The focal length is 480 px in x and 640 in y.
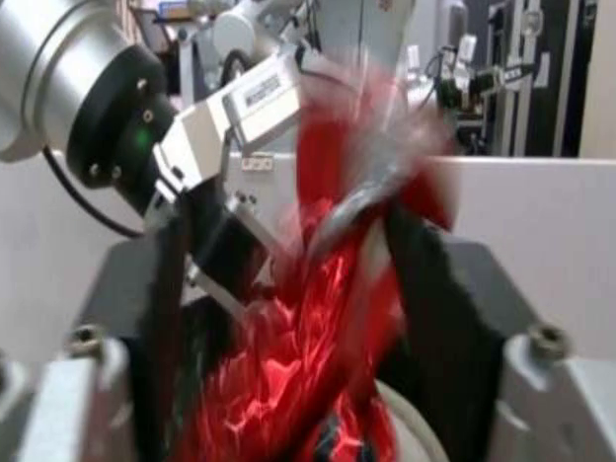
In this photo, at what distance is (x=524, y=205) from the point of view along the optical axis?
644 millimetres

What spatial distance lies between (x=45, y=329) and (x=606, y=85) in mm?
1644

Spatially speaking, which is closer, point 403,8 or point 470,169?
point 470,169

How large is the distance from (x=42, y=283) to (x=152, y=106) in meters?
0.541

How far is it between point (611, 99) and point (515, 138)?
25.26 inches

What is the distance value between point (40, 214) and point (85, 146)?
19.53 inches

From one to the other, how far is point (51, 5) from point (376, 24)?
3.123 feet

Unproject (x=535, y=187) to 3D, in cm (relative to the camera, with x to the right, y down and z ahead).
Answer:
(28.3, -4.1, 63.9)

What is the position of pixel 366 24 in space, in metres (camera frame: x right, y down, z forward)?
(0.129, -0.349, 1.111)

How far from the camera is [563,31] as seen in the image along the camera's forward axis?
2.073 meters

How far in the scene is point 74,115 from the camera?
24.6 centimetres

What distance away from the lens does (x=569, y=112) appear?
2100mm

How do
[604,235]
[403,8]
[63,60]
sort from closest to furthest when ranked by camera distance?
1. [63,60]
2. [604,235]
3. [403,8]

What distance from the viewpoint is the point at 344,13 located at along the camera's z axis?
1105mm

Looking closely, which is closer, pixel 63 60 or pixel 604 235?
pixel 63 60

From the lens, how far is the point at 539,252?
652 mm

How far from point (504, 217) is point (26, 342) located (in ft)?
2.328

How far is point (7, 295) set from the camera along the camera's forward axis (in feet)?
2.289

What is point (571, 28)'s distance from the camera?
206.2 cm

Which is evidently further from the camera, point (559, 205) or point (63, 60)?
point (559, 205)

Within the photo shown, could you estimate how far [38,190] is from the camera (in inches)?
25.85

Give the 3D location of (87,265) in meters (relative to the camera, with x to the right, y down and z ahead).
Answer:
(-0.322, 0.037, 0.672)

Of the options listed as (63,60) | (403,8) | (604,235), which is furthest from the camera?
(403,8)
